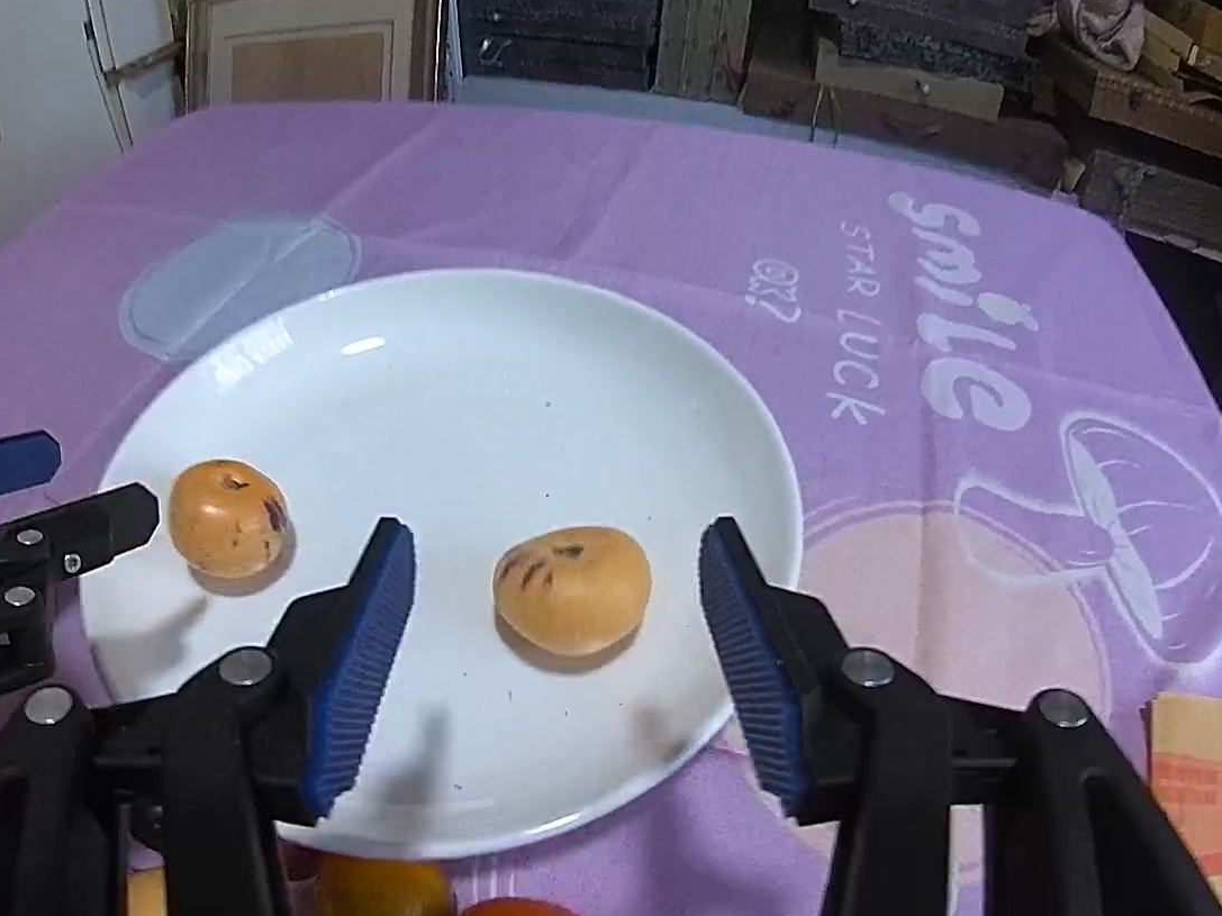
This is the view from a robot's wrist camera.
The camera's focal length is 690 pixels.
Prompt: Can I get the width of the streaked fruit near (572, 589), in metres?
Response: 0.046 metres

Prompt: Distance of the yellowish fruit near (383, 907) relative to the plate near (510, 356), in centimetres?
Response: 23.2 centimetres

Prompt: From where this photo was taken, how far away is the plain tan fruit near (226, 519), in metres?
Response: 0.210 metres

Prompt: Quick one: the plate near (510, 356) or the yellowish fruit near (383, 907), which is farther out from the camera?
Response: the plate

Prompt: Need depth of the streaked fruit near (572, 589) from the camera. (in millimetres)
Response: 187 millimetres

